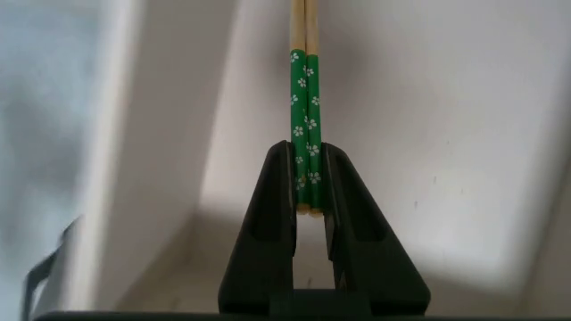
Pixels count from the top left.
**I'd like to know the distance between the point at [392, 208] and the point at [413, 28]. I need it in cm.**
I get 17.6cm.

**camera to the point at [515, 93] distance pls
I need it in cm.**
Depth: 27.4cm.

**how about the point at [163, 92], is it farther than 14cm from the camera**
yes

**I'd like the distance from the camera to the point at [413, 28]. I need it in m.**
0.281m.

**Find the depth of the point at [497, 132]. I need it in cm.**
About 27.8cm.

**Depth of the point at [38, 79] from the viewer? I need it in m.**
Close to 0.801m.

